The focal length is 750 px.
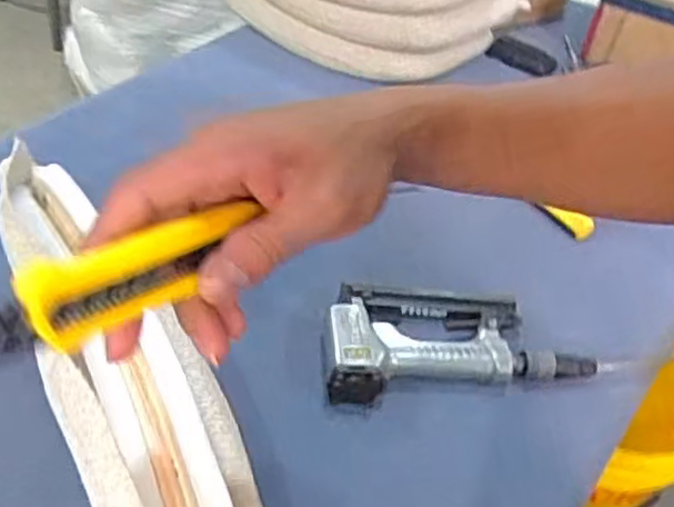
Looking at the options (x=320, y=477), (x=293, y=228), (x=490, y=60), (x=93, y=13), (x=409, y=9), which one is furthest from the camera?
(x=93, y=13)

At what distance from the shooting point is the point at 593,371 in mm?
728

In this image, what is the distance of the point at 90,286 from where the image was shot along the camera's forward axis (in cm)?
24.8

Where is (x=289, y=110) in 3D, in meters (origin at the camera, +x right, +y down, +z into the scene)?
(-0.020, -0.060, 0.312)

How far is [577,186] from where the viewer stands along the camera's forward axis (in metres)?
0.37

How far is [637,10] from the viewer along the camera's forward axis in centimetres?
112.5

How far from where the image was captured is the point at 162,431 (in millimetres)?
386

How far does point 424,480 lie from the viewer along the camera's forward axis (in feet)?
2.07

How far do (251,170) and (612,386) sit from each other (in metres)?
0.56

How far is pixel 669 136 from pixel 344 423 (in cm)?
37.8

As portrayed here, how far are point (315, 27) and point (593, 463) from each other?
2.337ft

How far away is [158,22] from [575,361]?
61.37 inches

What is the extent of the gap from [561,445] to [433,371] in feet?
0.43

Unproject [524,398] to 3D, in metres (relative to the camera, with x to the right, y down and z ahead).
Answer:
(0.173, 0.134, 0.704)

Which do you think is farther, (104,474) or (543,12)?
(543,12)

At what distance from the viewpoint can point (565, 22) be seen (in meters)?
1.26

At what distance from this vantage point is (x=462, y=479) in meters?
0.64

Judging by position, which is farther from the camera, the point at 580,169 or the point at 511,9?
the point at 511,9

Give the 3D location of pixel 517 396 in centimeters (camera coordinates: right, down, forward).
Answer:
(16.7, 13.2, 70.4)

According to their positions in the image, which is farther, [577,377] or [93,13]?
[93,13]

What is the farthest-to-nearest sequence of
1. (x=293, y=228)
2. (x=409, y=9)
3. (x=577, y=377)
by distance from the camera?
1. (x=409, y=9)
2. (x=577, y=377)
3. (x=293, y=228)

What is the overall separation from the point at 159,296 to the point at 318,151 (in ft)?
0.28

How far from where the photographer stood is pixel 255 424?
1.996 feet
